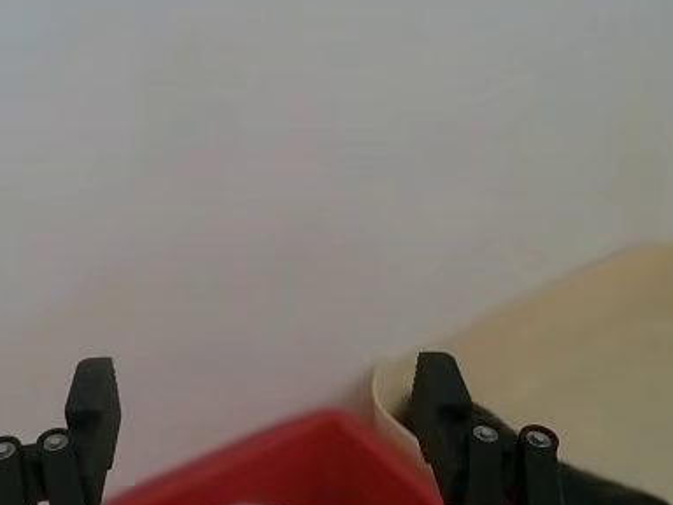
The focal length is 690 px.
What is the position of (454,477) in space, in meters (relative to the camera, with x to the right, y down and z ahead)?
(0.025, 0.048, 0.148)

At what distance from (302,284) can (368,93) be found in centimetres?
10.7

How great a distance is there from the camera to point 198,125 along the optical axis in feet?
1.020

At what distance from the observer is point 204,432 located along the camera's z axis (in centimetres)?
36.6

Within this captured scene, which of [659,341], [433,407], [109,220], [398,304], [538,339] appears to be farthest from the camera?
[659,341]

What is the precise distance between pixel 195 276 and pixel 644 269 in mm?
429

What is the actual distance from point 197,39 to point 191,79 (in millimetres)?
17

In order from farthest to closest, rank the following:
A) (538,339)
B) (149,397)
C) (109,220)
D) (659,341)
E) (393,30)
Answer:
(659,341) → (538,339) → (393,30) → (149,397) → (109,220)

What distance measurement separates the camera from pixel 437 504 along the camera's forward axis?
349mm

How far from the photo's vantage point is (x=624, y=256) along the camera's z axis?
60.0 centimetres

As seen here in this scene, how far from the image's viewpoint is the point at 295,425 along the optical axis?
0.397 metres

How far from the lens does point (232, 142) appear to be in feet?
1.068

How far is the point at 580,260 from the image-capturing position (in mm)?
578

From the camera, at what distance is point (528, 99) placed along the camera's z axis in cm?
47.2

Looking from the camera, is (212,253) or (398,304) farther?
(398,304)

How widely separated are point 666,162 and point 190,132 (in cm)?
46.0

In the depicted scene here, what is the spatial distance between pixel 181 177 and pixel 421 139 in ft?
0.525

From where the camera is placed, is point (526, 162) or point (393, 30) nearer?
point (393, 30)

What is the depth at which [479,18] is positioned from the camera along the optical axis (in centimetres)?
41.6

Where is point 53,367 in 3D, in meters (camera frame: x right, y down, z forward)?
(-0.126, 0.051, 0.292)

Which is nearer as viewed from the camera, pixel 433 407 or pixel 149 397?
pixel 433 407

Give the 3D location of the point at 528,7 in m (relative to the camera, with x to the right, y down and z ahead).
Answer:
(0.112, -0.144, 0.441)

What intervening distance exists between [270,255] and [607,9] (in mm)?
294
